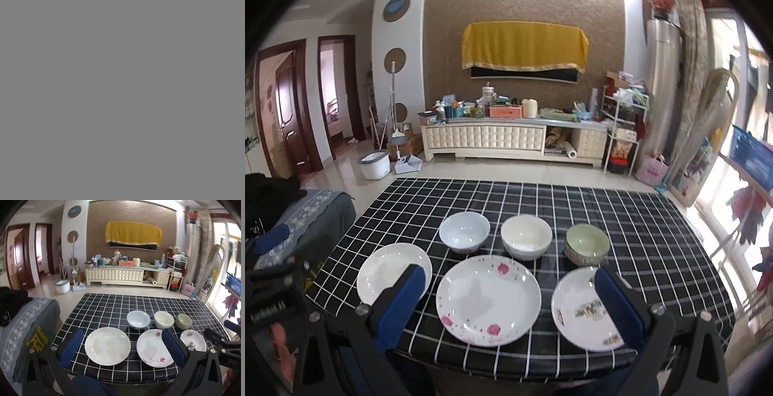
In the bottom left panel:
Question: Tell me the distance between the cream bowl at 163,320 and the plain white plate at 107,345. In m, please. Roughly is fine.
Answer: 0.32m

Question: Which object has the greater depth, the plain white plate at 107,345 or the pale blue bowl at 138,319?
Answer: the pale blue bowl

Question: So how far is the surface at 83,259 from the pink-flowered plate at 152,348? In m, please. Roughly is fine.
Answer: 2.18m

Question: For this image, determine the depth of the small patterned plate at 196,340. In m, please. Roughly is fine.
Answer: 0.34m

